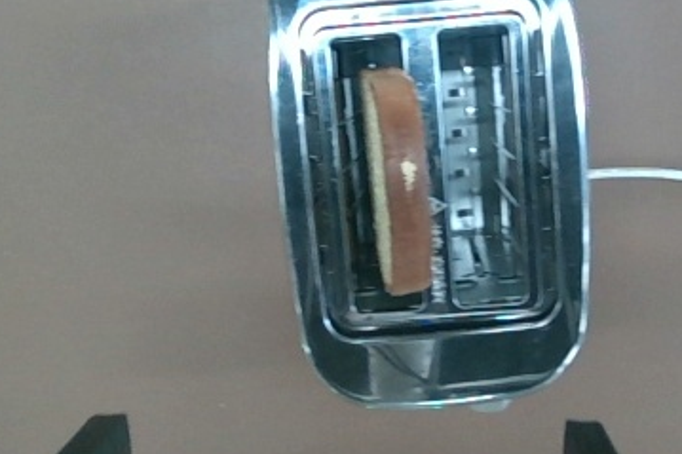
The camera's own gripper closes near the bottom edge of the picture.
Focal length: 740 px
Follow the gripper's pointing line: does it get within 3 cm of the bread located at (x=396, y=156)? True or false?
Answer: false
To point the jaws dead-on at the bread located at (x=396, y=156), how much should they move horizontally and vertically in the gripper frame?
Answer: right 0.9 cm, up 4.8 cm
